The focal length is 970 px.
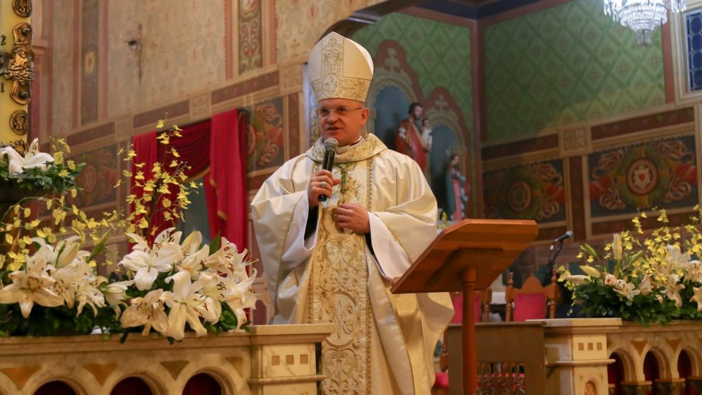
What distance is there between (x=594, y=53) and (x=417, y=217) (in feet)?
26.7

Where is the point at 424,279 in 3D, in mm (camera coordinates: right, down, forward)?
(251, 281, 3307)

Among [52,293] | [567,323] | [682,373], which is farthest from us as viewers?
[682,373]

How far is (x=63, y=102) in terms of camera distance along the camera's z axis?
44.8 feet

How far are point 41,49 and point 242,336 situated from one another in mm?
11819

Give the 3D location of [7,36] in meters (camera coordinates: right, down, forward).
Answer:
(-1.25, -0.58, 3.52)

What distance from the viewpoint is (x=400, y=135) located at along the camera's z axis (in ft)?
38.3

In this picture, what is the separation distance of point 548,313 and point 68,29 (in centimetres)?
882

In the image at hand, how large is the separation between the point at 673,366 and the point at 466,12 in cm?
877

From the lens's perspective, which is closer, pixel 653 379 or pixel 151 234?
pixel 151 234

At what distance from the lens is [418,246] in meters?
3.96

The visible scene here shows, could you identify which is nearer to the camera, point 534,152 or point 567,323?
point 567,323

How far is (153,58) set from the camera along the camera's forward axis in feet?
40.5

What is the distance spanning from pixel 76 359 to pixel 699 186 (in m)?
8.83

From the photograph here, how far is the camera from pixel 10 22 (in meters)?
3.52

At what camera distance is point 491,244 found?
131 inches

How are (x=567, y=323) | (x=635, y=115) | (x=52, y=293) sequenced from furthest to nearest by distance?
(x=635, y=115)
(x=567, y=323)
(x=52, y=293)

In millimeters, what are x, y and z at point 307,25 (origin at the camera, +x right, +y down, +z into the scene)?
(-449, -1770, 9977)

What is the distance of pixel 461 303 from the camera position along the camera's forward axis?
786 centimetres

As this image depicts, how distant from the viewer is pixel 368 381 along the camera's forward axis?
3834 mm

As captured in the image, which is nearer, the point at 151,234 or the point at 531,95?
the point at 151,234

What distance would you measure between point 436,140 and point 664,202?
300cm

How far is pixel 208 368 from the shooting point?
2.94 meters
